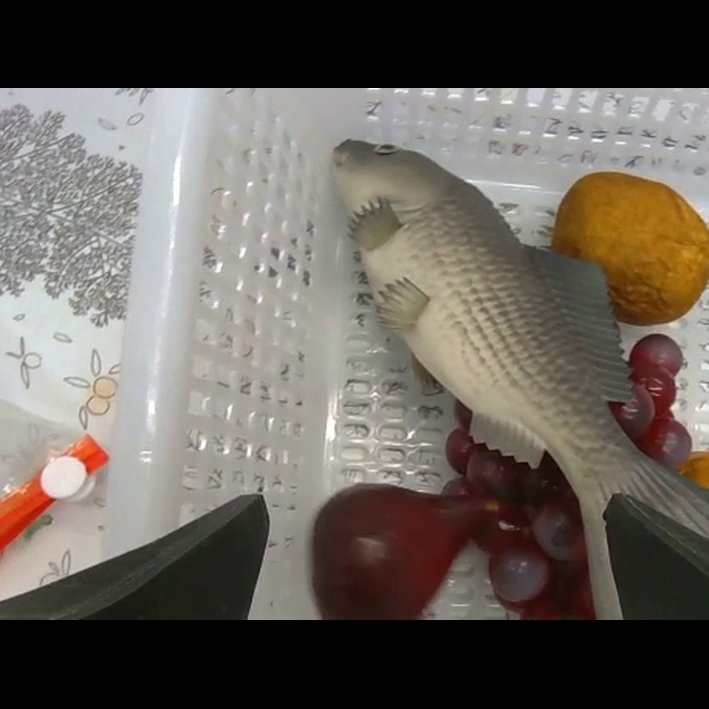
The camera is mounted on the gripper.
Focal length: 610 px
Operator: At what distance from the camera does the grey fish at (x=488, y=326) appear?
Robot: About 20.2 cm
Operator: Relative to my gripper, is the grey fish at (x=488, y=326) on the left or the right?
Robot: Right
